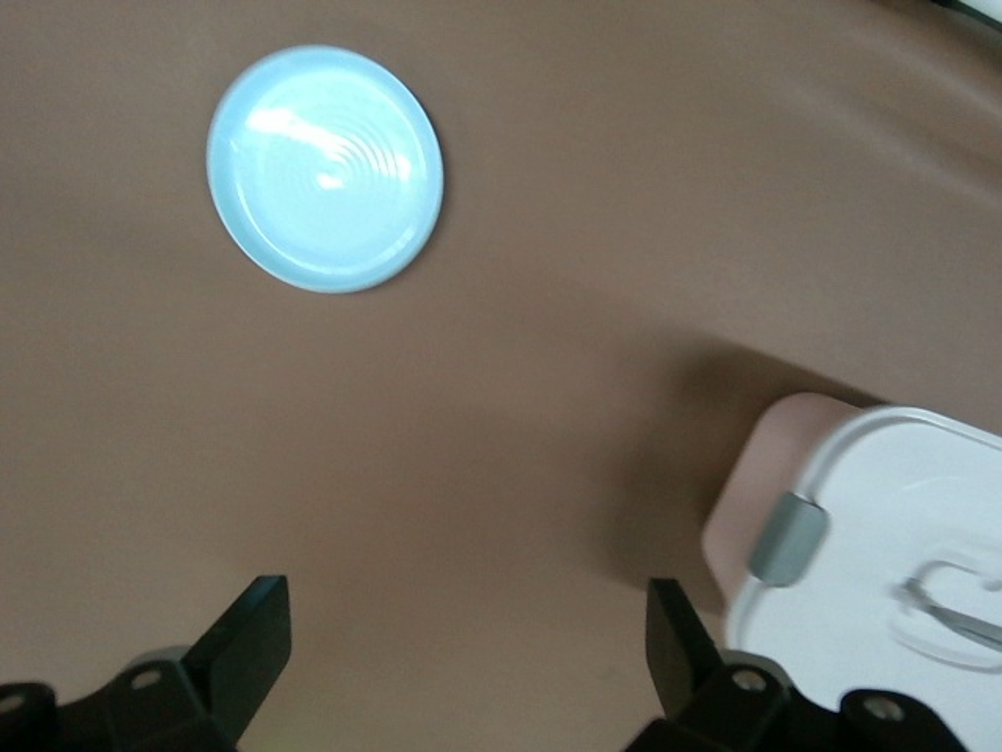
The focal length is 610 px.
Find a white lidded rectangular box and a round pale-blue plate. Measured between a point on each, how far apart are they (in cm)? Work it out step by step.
White lidded rectangular box: pixel (875, 547), depth ≈ 42.5 cm
Round pale-blue plate: pixel (324, 168), depth ≈ 49.2 cm
Offset in the image plane ≈ 50.1 cm
Depth offset = 49.2 - 42.5 = 6.7 cm
Straight-line distance = √(offset in the image plane² + depth offset²) = √(50.1² + 6.7²) = 50.5 cm
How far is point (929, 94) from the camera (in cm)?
49.7
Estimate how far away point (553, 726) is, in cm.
63.8
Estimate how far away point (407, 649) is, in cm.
61.0
